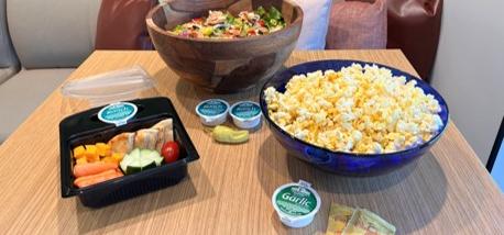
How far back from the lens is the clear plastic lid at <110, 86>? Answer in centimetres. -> That's 105.1 centimetres.
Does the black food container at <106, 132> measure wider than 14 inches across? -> nope
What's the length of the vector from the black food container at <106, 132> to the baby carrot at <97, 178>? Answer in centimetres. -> Straight line: 9.8 centimetres.
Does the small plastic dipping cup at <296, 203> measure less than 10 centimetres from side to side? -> yep
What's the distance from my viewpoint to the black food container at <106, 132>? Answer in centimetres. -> Looks like 83.2 centimetres.
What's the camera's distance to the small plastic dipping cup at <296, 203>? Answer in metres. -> Around 0.750 metres.
